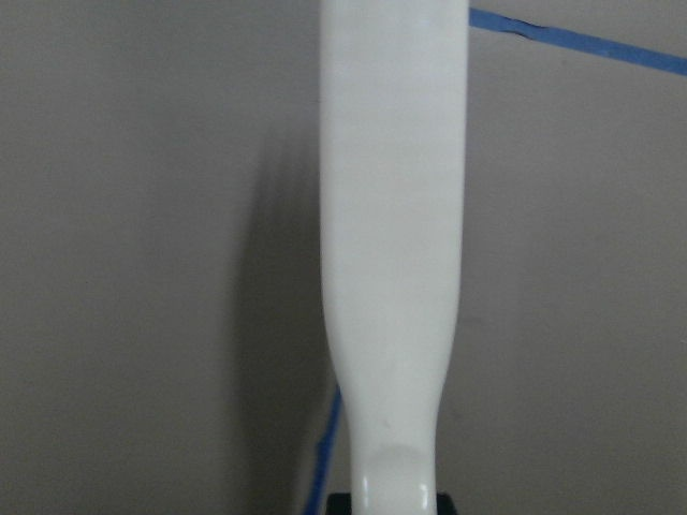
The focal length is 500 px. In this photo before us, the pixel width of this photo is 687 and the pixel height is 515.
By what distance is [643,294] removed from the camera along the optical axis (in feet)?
0.98

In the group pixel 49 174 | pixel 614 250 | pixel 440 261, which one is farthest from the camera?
pixel 614 250

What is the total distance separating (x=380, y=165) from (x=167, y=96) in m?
0.20

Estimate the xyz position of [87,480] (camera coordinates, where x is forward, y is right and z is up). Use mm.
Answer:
(282, -147, -128)

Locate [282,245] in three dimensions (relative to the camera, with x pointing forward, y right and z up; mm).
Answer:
(284, -36, 6)

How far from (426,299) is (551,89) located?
224mm

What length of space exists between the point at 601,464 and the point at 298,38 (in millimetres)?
311

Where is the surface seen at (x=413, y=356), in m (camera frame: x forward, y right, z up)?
(0.124, 0.017, -0.025)

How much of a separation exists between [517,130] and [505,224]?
56mm

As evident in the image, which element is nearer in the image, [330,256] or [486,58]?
[330,256]

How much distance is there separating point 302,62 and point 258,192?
7.8 centimetres

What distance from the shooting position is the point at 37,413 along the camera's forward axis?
280mm

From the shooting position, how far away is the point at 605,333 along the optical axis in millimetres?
299

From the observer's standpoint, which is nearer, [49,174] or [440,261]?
[440,261]

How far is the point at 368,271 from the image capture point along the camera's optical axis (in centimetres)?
12.3

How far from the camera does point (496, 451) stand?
0.974 feet

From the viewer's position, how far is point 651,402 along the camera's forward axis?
30.2 cm

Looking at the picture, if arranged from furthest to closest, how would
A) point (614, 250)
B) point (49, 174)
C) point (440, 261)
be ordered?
point (614, 250)
point (49, 174)
point (440, 261)

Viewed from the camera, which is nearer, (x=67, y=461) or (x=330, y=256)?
(x=330, y=256)

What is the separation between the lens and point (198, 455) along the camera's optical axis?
285 millimetres

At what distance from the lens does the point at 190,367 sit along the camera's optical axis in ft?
0.93

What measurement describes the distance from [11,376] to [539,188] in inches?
12.65

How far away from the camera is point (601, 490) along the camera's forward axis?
302 millimetres
